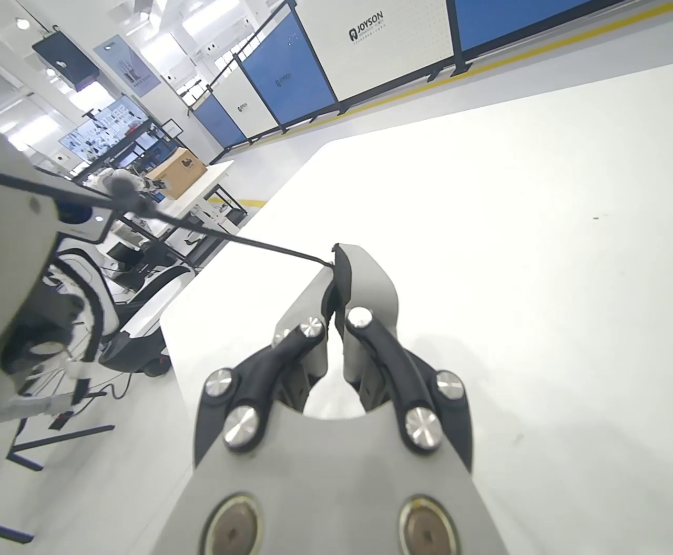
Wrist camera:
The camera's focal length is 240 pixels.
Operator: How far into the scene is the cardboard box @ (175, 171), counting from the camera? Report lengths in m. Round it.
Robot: 1.54 m
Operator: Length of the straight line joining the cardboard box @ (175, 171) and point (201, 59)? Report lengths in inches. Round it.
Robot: 153 in
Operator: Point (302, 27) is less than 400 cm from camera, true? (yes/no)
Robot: yes
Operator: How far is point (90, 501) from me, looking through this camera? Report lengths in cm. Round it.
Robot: 116 cm
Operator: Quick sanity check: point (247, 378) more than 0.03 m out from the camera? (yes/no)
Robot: yes
